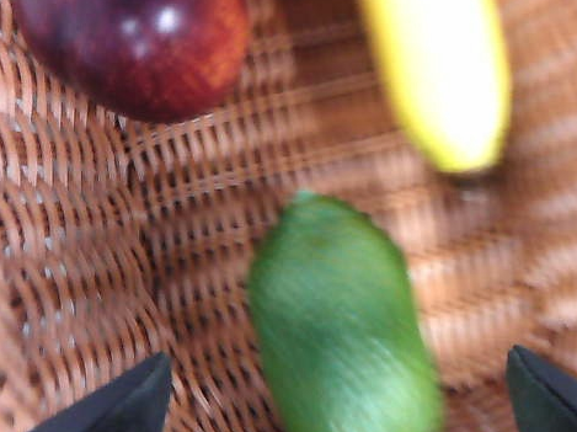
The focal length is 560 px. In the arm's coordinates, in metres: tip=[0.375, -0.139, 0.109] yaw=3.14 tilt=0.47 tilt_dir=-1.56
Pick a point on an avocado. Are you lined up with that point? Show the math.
Avocado: pixel (342, 340)
Spot straight below the gripper: (346, 354)
Error right in the image ≈ -0.001 m
Error up in the image ≈ 0.003 m
Image right, in the arm's axes = (cos(yaw), sin(yaw)) = (cos(3.14), sin(3.14)) = (-1.000, 0.002)
Image up, in the arm's axes = (-sin(yaw), cos(yaw)) = (-0.002, -1.000)
Move = error right * image right + error up * image up = -0.001 * (-1.000, 0.002) + 0.003 * (-0.002, -1.000) = (0.001, -0.003) m
New position = tip + move = (0.375, -0.139) + (0.001, -0.003) = (0.376, -0.142) m
Length of the move = sqrt(0.001^2 + (-0.003)^2) = 0.003 m
Lined up (within 0.02 m)? 0.003 < 0.02, so yes
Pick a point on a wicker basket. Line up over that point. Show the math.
Wicker basket: pixel (62, 280)
Spot straight below the gripper: (346, 354)
Error right in the image ≈ -0.083 m
Error up in the image ≈ 0.020 m
Image right, in the arm's axes = (cos(yaw), sin(yaw)) = (cos(3.14), sin(3.14)) = (-1.000, 0.002)
Image up, in the arm's axes = (-sin(yaw), cos(yaw)) = (-0.002, -1.000)
Move = error right * image right + error up * image up = -0.083 * (-1.000, 0.002) + 0.020 * (-0.002, -1.000) = (0.083, -0.020) m
New position = tip + move = (0.375, -0.139) + (0.083, -0.020) = (0.458, -0.159) m
Length of the move = sqrt(0.083^2 + (-0.020)^2) = 0.085 m
Lined up to begin with (within 0.02 m)? 0.085 >= 0.02, so no
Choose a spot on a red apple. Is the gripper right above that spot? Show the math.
Red apple: pixel (129, 22)
Spot straight below the gripper: (346, 354)
Error right in the image ≈ -0.056 m
Error up in the image ≈ 0.087 m
Image right, in the arm's axes = (cos(yaw), sin(yaw)) = (cos(3.14), sin(3.14)) = (-1.000, 0.002)
Image up, in the arm's axes = (-sin(yaw), cos(yaw)) = (-0.002, -1.000)
Move = error right * image right + error up * image up = -0.056 * (-1.000, 0.002) + 0.087 * (-0.002, -1.000) = (0.056, -0.087) m
New position = tip + move = (0.375, -0.139) + (0.056, -0.087) = (0.431, -0.226) m
Length of the move = sqrt(0.056^2 + (-0.087)^2) = 0.103 m
Lined up (within 0.02 m)? 0.103 >= 0.02, so no
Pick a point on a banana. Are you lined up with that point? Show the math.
Banana: pixel (431, 41)
Spot straight below the gripper: (346, 354)
Error right in the image ≈ 0.026 m
Error up in the image ≈ 0.090 m
Image right, in the arm's axes = (cos(yaw), sin(yaw)) = (cos(3.14), sin(3.14)) = (-1.000, 0.002)
Image up, in the arm's axes = (-sin(yaw), cos(yaw)) = (-0.002, -1.000)
Move = error right * image right + error up * image up = 0.026 * (-1.000, 0.002) + 0.090 * (-0.002, -1.000) = (-0.026, -0.090) m
New position = tip + move = (0.375, -0.139) + (-0.026, -0.090) = (0.349, -0.229) m
Length of the move = sqrt((-0.026)^2 + (-0.090)^2) = 0.094 m
Lined up (within 0.02 m)? 0.094 >= 0.02, so no
